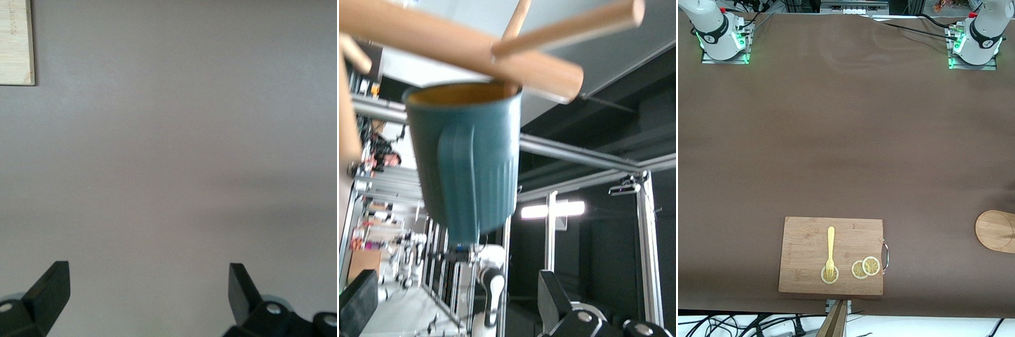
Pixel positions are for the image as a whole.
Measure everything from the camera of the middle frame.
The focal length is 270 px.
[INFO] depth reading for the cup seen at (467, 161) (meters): 0.158
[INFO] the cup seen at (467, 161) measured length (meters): 0.118
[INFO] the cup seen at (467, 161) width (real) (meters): 0.070
